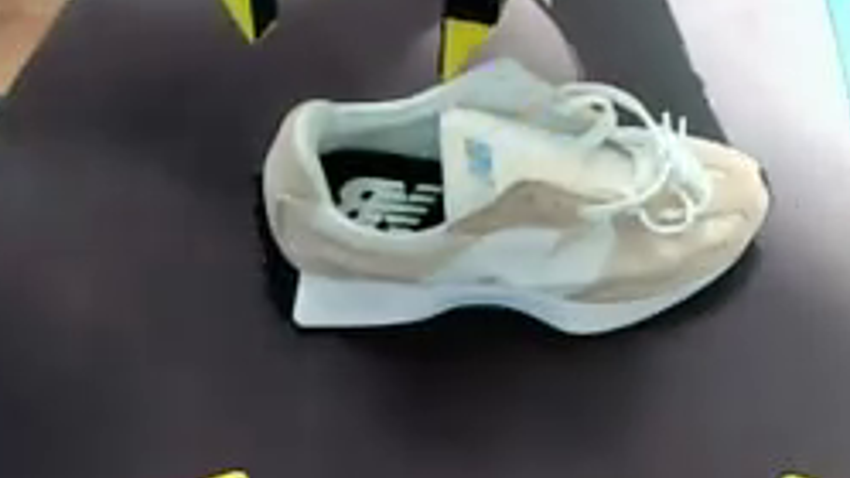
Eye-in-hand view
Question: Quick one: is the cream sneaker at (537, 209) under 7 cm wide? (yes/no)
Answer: No

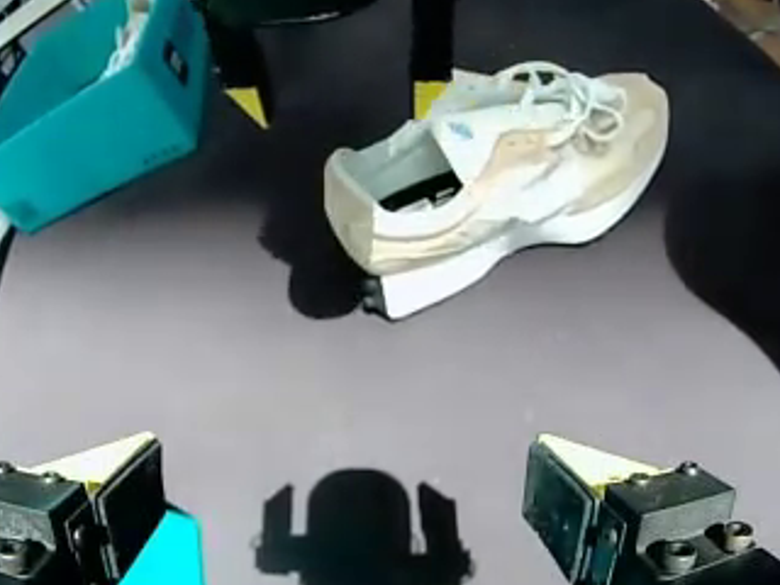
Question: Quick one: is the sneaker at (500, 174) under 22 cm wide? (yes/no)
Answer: Yes

